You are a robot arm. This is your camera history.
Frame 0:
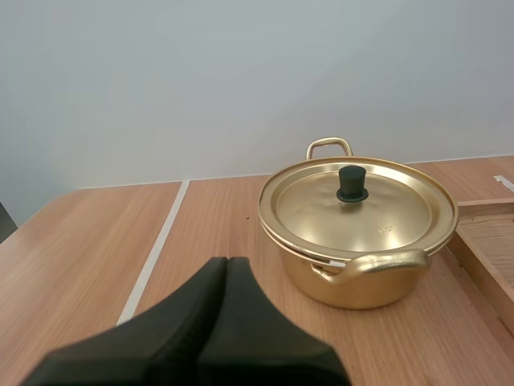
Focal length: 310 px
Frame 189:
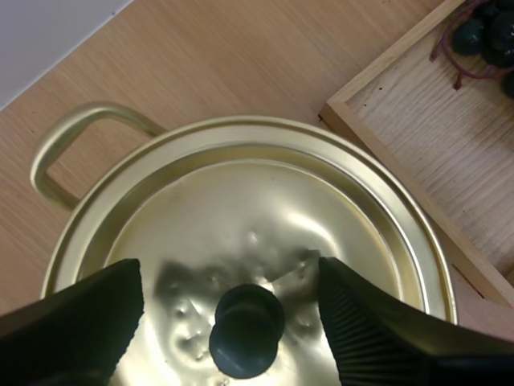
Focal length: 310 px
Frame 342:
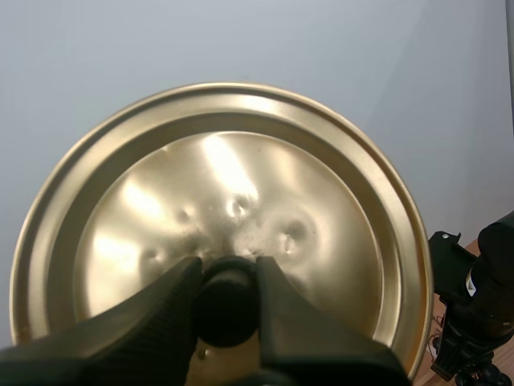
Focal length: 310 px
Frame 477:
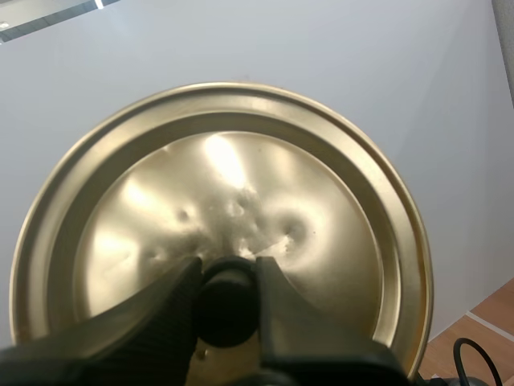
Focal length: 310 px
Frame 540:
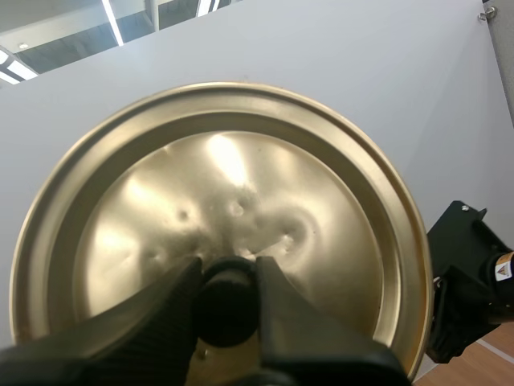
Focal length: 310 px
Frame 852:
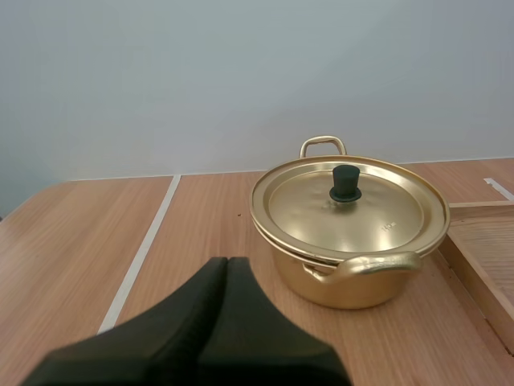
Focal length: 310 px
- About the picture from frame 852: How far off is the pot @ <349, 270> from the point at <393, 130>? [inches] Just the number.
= 13.0
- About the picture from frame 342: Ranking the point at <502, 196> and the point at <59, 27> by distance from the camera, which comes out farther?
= point at <502, 196>
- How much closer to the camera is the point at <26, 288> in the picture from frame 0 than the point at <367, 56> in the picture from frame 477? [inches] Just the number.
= 7.2
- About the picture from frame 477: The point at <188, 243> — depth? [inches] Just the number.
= 5.5
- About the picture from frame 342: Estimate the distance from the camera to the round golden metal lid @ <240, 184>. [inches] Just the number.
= 5.5
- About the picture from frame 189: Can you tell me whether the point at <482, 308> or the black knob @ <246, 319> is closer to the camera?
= black knob @ <246, 319>
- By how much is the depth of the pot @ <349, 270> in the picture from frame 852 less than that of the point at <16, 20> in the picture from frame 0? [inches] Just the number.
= 7.8
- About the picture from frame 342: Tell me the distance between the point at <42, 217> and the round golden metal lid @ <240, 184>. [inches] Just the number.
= 3.3
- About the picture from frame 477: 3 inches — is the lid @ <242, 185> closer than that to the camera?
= No.
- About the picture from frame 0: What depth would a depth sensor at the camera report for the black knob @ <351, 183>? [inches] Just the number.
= 10.4
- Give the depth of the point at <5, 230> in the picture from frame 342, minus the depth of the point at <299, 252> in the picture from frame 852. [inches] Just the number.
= 4.6
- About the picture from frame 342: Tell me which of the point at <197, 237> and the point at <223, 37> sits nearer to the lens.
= point at <197, 237>
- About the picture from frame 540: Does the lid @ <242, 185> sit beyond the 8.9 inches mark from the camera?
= No.
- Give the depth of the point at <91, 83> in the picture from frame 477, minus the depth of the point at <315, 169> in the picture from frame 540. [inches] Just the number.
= 9.7
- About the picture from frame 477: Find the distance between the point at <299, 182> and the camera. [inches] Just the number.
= 5.5
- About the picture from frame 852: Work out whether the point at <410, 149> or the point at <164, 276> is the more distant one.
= point at <410, 149>
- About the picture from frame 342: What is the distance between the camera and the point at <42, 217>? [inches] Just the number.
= 5.1
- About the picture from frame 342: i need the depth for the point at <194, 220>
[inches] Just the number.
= 5.5
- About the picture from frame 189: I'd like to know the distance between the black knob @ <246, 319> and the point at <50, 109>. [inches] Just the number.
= 8.1
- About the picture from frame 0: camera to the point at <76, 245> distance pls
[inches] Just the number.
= 15.1
